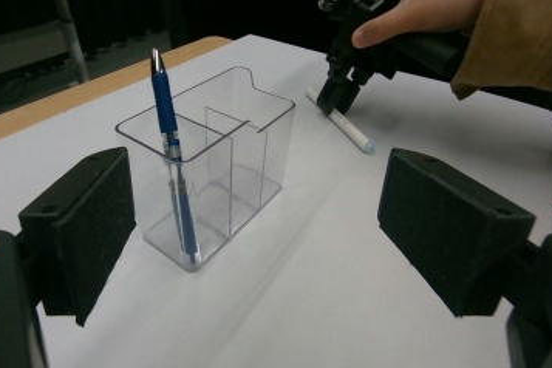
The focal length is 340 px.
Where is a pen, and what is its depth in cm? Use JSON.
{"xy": [160, 74], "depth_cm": 21.7}
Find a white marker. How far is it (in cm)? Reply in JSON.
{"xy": [362, 141], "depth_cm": 36.1}
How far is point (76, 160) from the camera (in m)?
0.348
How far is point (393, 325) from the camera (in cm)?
21.7
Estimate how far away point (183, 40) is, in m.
1.567
